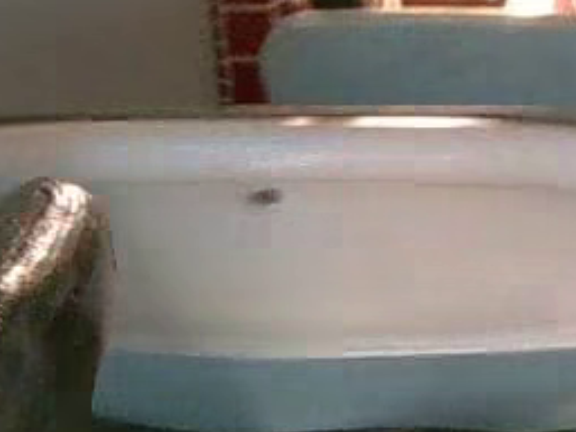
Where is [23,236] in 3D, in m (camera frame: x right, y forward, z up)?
(-0.025, 0.085, -0.002)

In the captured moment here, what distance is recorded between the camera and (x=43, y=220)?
0.09 m

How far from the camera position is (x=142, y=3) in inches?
35.18

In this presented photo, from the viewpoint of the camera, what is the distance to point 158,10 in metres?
0.90

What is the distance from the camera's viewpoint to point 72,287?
8.6 centimetres

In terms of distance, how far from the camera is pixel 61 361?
0.08 metres

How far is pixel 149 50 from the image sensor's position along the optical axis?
36.17 inches

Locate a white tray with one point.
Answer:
(344, 233)

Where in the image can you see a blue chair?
(498,79)

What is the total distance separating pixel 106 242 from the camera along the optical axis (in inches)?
3.97

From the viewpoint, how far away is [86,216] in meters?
0.10

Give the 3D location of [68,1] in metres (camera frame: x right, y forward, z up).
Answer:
(-0.216, 0.902, 0.213)
